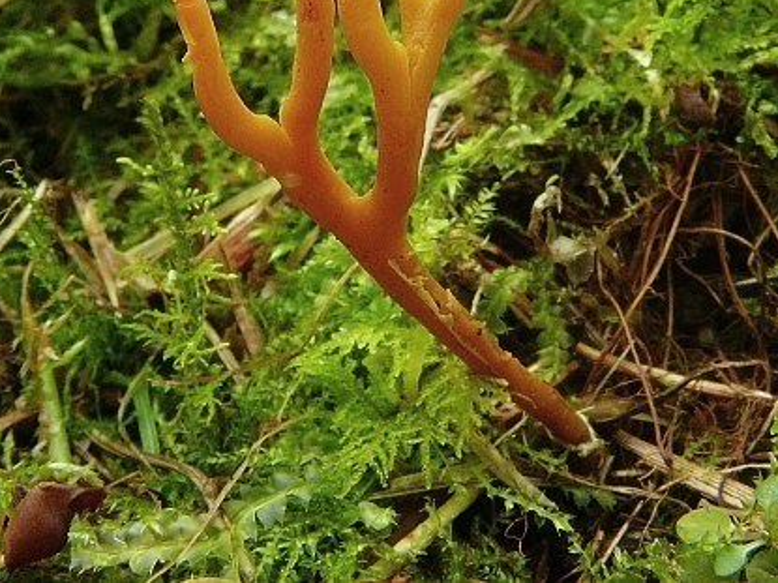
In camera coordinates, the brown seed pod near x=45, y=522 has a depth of 16.0 centimetres.
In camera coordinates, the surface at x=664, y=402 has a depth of 16.9 centimetres.
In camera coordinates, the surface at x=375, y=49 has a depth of 14.2 centimetres.
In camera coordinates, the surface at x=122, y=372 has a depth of 18.8 centimetres.
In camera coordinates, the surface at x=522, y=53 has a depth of 19.2 centimetres.
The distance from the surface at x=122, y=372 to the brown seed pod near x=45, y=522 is 3.0 centimetres.
